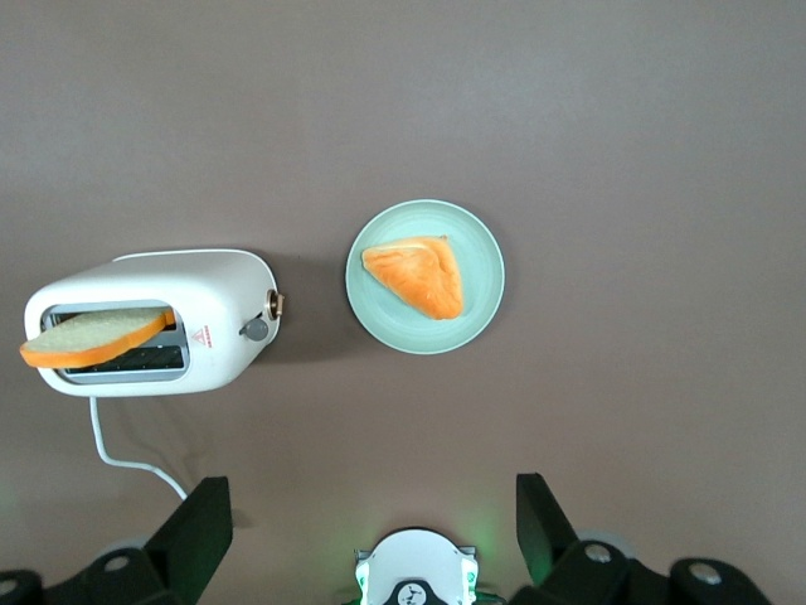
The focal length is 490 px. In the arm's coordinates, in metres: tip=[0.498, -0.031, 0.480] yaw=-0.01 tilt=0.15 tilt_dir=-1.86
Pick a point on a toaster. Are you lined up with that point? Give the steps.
Toaster: at (222, 296)
Going straight down, the gripper lands at: (416, 246)
Error right in the image ≈ -0.196 m
Error up in the image ≈ -0.029 m
Image right, in the arm's axes = (cos(yaw), sin(yaw)) = (cos(-0.01), sin(-0.01)) = (1.000, -0.010)
Image up, in the arm's axes = (-sin(yaw), cos(yaw)) = (0.010, 1.000)
Move = error right × image right + error up × image up = -0.196 × (1.000, -0.010) + (-0.029) × (0.010, 1.000) = (-0.196, -0.027) m
Target = tip + move = (0.498, -0.031) + (-0.196, -0.027) = (0.302, -0.058) m
Distance to move = √((-0.196)² + (-0.027)²) = 0.198 m
Lined up (within 0.02 m)? 0.198 ≥ 0.02, so no
